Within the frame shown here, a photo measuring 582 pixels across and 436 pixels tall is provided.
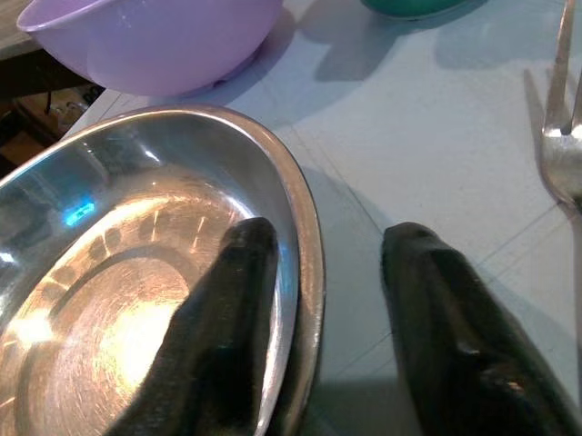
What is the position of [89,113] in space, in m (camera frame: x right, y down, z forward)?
(-0.142, -0.068, 0.255)

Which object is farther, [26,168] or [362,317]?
[26,168]

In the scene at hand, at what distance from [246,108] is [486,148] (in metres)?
0.106

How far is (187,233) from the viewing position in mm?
146

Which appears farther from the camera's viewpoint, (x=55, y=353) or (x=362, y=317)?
(x=55, y=353)

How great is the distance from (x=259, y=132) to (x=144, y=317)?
7.7 centimetres

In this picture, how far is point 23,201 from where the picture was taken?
0.159 m

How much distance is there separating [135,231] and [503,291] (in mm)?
137

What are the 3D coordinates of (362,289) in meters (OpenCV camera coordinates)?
(0.018, 0.021, 0.099)

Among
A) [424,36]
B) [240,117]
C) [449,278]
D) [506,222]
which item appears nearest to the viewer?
[449,278]

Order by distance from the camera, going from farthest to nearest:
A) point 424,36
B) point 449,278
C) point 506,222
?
point 424,36, point 506,222, point 449,278

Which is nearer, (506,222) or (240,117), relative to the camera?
(506,222)

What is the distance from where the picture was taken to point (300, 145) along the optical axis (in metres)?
0.146

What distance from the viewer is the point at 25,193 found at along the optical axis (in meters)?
0.159

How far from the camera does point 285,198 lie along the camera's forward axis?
10.8 centimetres

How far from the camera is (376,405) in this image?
81 mm

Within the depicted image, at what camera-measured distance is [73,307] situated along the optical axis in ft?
0.477

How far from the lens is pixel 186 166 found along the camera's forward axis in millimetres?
156

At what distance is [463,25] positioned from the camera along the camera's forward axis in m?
0.153

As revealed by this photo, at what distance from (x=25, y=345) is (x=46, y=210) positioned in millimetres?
57

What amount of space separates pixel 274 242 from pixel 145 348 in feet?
0.219

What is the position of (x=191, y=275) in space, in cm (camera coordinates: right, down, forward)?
(-3.7, 2.3, 13.4)

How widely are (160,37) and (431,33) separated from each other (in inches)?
4.50
